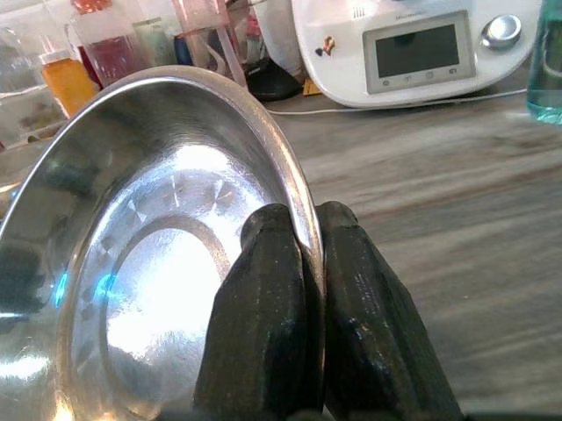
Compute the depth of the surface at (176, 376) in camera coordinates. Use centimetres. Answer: 12.6 cm
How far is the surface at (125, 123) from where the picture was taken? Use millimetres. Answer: 151 mm
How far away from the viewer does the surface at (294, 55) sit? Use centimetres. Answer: 60.0 cm
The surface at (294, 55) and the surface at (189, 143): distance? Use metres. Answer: 0.508 m
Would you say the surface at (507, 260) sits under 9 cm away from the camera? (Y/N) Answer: N
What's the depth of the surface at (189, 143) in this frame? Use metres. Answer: 0.149 m
